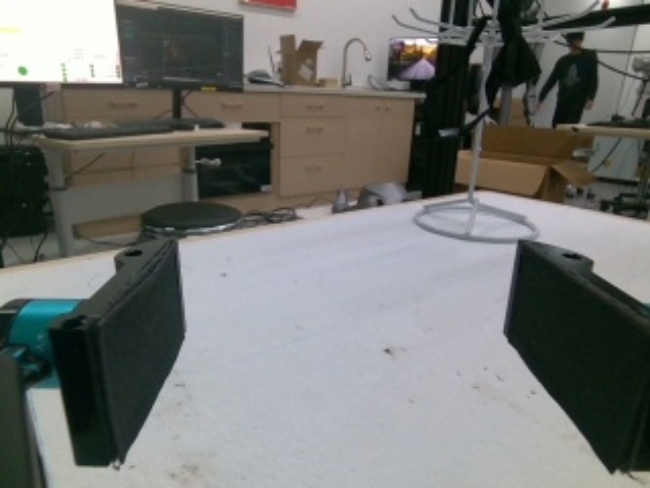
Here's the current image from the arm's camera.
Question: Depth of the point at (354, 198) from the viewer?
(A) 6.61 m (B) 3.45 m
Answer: (B) 3.45 m

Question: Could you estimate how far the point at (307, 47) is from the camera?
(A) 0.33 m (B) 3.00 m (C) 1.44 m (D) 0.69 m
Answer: (B) 3.00 m

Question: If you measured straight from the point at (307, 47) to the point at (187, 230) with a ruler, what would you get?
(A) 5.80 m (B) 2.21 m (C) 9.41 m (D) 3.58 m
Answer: (B) 2.21 m

